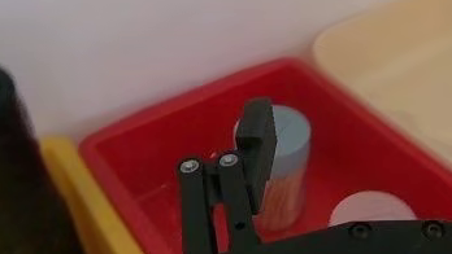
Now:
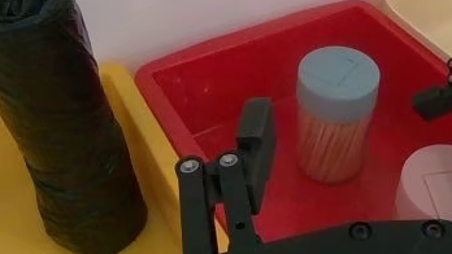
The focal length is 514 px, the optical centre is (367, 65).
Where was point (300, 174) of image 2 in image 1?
hidden
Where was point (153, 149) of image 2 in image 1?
[98, 218]
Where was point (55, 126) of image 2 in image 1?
[1, 208]
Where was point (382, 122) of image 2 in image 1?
[319, 170]
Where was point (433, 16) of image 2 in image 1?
[362, 65]
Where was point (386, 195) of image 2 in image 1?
hidden
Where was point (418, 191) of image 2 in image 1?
hidden
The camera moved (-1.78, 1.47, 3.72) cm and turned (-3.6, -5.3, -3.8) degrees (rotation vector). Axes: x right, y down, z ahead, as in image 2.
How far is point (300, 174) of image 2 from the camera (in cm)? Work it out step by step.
Match in image 1: hidden, so can't triangulate
Depth ≈ 35.9 cm
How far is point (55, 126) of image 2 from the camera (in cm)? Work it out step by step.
Match in image 1: (1, 208)
Lens distortion: too large to triangulate
Depth ≈ 22.3 cm
